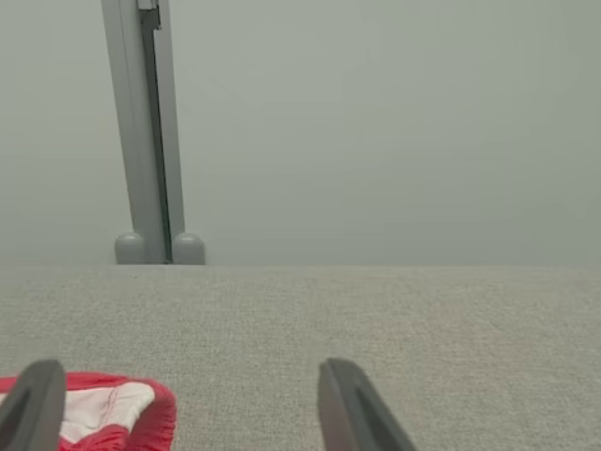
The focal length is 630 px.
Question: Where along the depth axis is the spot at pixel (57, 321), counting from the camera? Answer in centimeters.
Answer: 35.2

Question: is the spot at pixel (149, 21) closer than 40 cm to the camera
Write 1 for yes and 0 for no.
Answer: 0

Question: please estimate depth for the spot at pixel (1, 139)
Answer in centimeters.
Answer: 70.5

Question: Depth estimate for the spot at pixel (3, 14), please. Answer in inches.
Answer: 25.6

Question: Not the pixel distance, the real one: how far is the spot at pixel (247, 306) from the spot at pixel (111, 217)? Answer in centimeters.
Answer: 43.1

